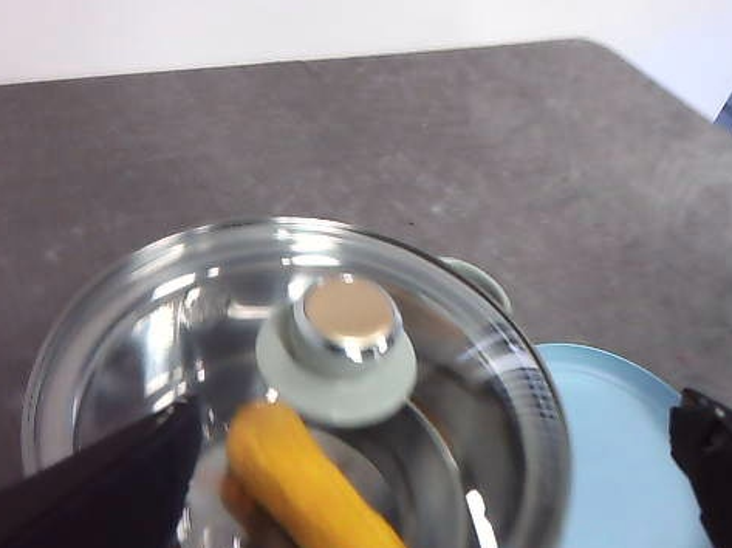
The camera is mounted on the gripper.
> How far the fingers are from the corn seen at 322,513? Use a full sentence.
The corn seen at 322,513 sits 227mm from the gripper's fingertips.
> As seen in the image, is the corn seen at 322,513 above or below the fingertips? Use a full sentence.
In the image, the corn seen at 322,513 is below the fingertips.
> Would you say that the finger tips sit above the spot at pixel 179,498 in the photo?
Yes.
